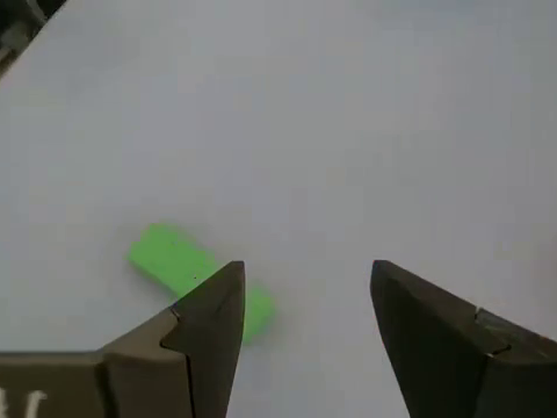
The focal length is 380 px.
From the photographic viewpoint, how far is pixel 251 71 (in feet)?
0.830

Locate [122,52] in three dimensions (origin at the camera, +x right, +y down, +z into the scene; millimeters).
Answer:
(-103, -103, 245)

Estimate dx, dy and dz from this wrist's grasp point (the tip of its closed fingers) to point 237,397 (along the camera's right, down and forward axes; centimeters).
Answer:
(-2.9, 7.4, 7.4)

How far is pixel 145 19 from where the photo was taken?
257 mm

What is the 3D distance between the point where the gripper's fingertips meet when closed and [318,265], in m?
0.105

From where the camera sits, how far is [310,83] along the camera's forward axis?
0.839ft

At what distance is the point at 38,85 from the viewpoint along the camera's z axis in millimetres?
229

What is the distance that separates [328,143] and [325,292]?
0.094 m

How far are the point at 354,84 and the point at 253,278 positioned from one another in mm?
151

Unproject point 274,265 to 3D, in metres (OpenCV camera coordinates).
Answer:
(-0.002, 0.031, 0.209)

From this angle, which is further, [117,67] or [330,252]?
[117,67]

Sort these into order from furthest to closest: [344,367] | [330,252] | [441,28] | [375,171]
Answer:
[441,28]
[375,171]
[330,252]
[344,367]

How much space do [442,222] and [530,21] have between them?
0.204 m

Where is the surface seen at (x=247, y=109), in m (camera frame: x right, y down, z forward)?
(-0.020, -0.064, 0.242)

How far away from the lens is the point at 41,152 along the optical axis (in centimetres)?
21.4

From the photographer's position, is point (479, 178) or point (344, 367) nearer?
point (344, 367)

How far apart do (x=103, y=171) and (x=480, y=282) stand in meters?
0.230

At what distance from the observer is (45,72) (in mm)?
232

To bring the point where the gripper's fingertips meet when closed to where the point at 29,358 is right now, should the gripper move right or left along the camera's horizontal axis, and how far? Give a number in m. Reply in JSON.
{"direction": "left", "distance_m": 0.031}

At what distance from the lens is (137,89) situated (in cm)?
23.7

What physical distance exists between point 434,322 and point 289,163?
0.170m

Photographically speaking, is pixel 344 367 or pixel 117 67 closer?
pixel 344 367

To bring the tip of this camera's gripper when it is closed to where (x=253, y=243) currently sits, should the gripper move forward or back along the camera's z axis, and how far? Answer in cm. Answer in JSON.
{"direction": "forward", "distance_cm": 10.3}

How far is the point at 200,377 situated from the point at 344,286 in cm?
15.7

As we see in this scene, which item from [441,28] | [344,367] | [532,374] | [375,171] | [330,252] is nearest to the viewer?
[532,374]

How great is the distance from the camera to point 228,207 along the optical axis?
21.7 centimetres

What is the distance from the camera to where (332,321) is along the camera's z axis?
0.664 feet
